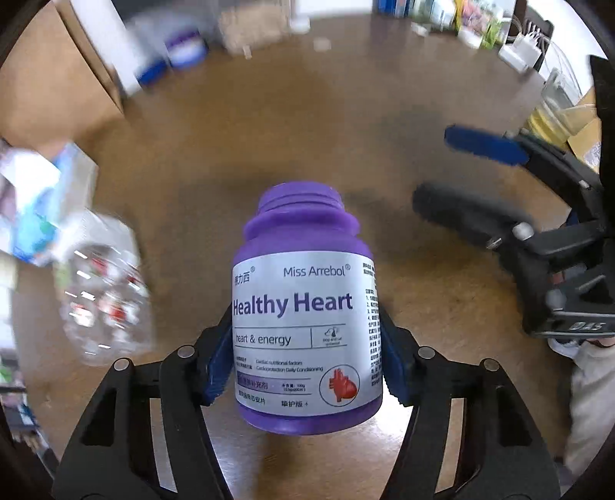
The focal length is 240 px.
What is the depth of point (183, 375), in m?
0.063
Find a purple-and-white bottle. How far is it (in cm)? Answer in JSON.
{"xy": [306, 323], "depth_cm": 7.3}
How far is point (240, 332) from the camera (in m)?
0.080
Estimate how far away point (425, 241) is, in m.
0.147
